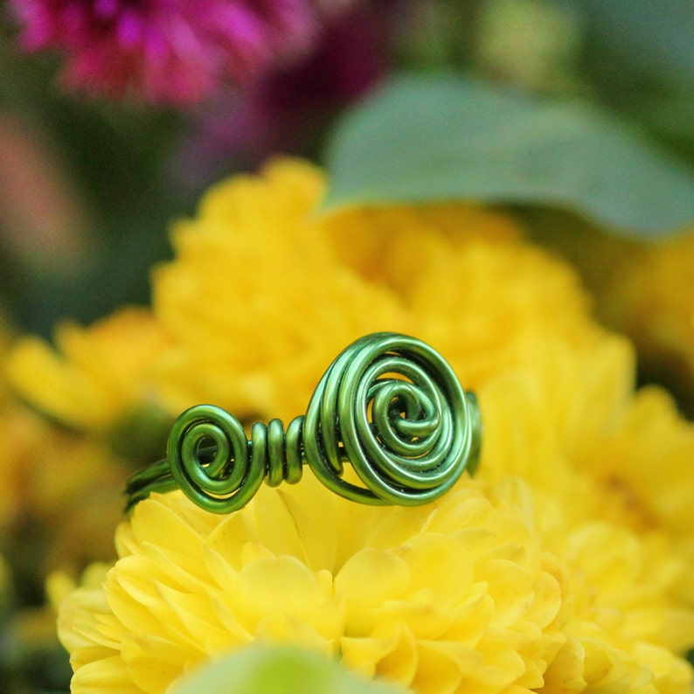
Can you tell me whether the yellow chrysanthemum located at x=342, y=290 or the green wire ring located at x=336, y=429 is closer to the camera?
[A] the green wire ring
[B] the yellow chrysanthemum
A

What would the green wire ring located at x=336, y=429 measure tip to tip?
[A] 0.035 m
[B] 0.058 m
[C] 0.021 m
C

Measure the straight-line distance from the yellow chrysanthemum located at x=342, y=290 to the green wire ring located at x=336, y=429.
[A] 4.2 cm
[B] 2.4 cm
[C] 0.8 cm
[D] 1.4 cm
B

